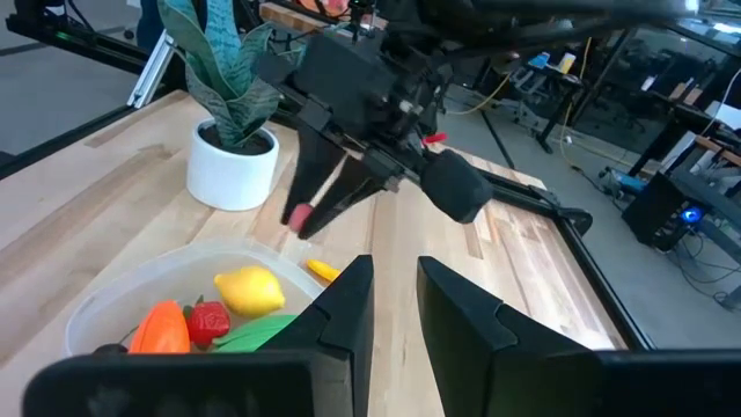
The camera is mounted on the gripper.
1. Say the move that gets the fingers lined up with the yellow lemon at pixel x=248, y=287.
left 11 cm; down 11 cm
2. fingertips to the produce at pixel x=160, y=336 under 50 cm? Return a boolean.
true
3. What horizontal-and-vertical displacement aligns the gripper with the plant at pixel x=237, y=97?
left 14 cm; up 3 cm
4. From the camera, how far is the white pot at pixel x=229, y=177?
approx. 41 cm
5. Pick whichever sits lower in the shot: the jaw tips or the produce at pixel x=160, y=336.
the produce at pixel x=160, y=336
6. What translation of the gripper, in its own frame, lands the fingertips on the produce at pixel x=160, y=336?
left 15 cm; down 11 cm; forward 11 cm
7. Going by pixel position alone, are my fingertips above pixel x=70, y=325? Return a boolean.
true
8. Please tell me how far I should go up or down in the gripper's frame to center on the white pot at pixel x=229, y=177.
down 6 cm
